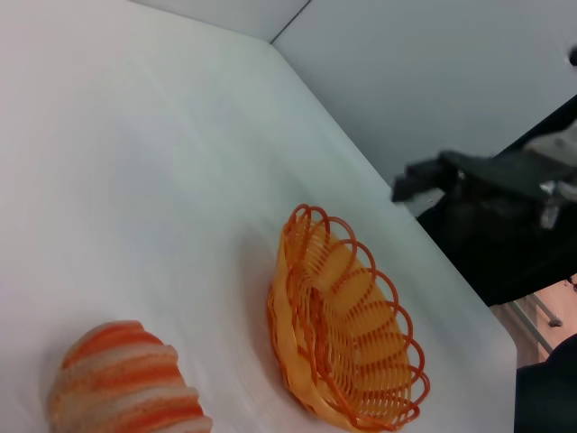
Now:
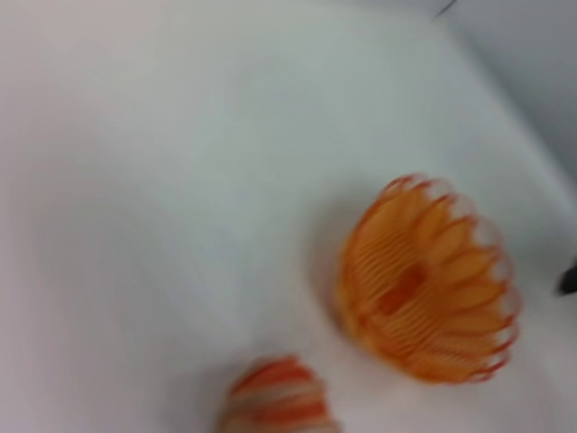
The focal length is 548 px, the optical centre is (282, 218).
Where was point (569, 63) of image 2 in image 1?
[369, 95]
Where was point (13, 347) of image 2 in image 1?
out of view
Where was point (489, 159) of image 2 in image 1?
[315, 173]
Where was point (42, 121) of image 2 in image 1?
out of view
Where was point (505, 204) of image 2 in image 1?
[335, 210]
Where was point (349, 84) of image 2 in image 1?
[174, 98]
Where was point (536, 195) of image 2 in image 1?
[360, 205]
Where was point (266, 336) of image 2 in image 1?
[106, 321]
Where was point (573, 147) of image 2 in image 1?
[384, 169]
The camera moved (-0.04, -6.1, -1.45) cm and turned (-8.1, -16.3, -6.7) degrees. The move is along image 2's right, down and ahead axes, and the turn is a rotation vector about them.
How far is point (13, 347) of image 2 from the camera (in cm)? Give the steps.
In image 1: out of view, so can't triangulate
Depth by eye ≈ 22.8 cm
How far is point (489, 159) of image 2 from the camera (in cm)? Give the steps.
In image 1: (315, 173)
Lens distortion: small
Without the rotation = (315, 173) rotated by (8.1, 16.3, 6.7) degrees = (492, 102)
Parallax in y = 102 - 159 = -57 px
Pixels from centre = 102 - 218 = -116 px
Depth = (focal length * move down - pixels from centre * move ahead) / parallax = (548 * (-6.1) - (-116) * (-1.45)) / (-57) = (-3342.8 - 168.2) / (-57) = -3511 / (-57) = 61.6 cm
